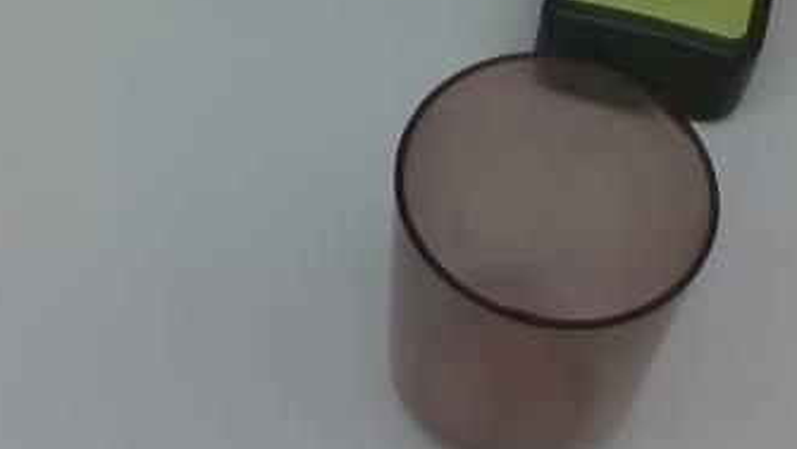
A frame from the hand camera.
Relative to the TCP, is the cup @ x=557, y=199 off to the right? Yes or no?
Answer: Yes.
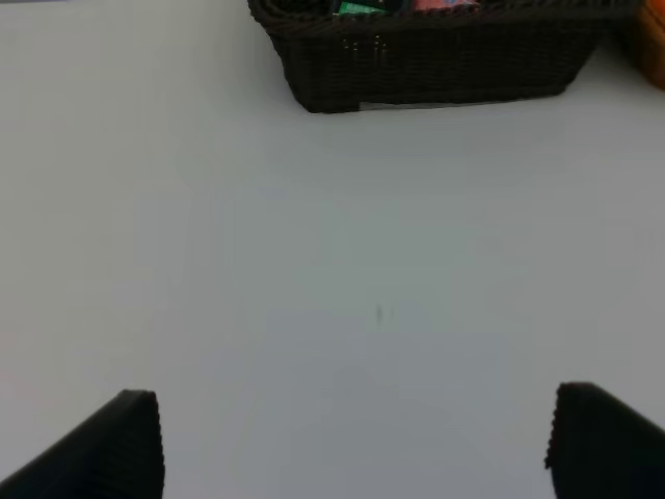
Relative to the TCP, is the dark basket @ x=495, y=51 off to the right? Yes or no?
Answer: Yes.
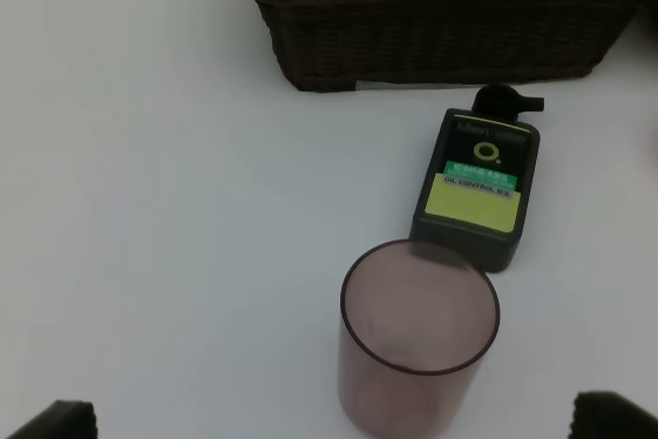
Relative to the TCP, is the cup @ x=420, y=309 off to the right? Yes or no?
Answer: Yes.
